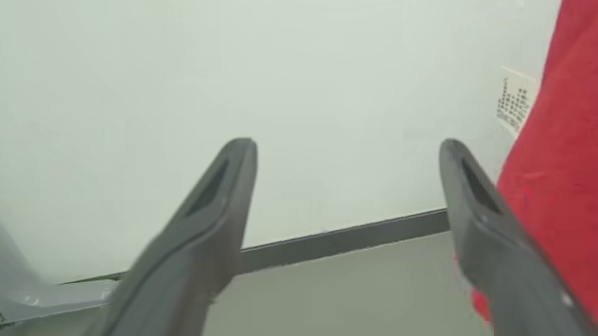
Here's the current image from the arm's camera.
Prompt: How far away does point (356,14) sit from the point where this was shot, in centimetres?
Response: Around 60.1 cm.

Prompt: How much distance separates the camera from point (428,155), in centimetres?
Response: The depth is 73.8 cm.

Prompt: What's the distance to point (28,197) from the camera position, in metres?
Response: Its depth is about 0.671 m.

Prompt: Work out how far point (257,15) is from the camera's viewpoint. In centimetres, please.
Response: Approximately 58.4 cm.

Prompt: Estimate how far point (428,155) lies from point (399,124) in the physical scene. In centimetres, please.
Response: 8.3 cm or so.

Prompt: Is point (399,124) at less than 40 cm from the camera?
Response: No.

